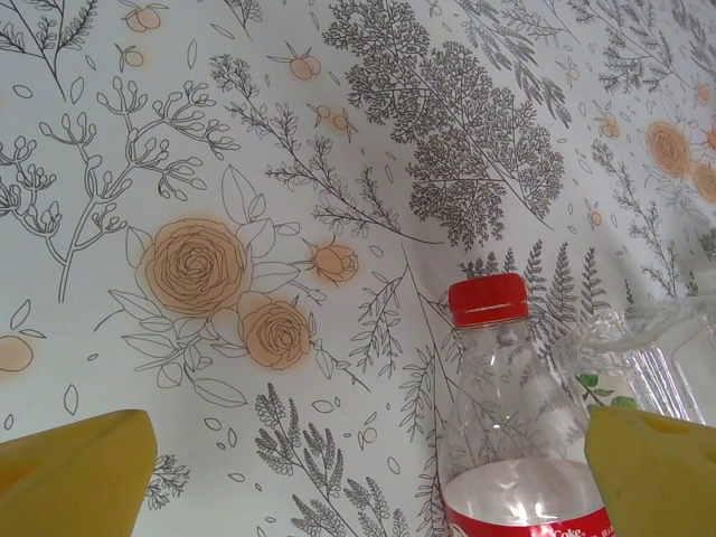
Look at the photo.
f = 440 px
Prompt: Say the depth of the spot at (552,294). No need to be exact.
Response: The spot at (552,294) sits about 230 millimetres away.

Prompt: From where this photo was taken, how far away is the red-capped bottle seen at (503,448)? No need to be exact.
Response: About 201 millimetres from the camera.

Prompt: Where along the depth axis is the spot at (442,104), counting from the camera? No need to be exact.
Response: Close to 228 millimetres.

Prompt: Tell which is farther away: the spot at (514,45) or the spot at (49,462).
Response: The farther one is the spot at (514,45).

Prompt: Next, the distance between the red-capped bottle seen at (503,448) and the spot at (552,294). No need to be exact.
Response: Looks like 83 millimetres.

